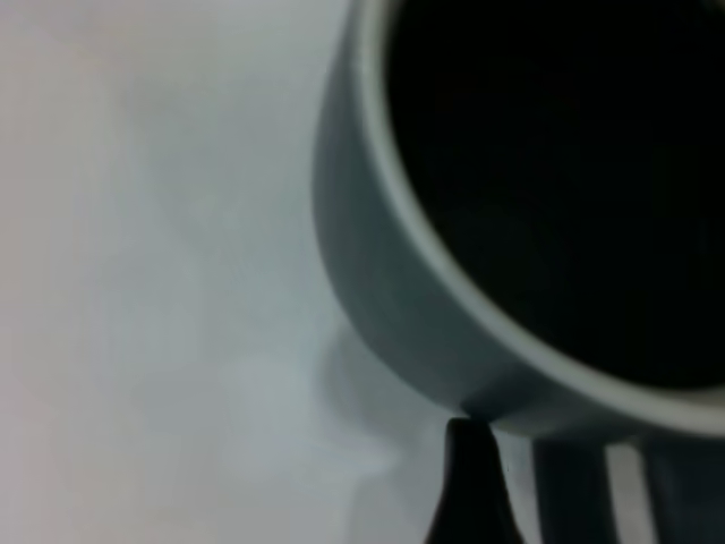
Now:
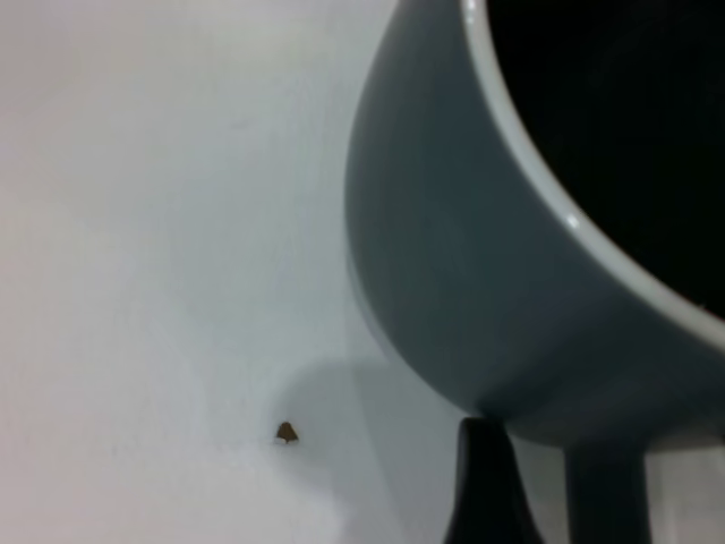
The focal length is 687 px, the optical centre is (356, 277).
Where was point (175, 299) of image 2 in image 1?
out of view
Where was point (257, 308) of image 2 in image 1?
out of view
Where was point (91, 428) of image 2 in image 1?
out of view
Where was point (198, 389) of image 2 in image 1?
out of view
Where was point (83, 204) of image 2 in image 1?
out of view
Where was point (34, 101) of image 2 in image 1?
out of view
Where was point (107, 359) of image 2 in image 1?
out of view
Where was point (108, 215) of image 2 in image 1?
out of view
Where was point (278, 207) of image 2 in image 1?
out of view
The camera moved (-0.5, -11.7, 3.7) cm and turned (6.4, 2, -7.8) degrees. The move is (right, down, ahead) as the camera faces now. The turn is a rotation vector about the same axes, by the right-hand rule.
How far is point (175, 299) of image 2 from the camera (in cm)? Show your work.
Same point in image 1: out of view, so can't triangulate
Estimated depth ≈ 14.1 cm
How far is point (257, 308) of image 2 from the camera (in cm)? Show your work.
Same point in image 1: out of view, so can't triangulate
Estimated depth ≈ 14.3 cm
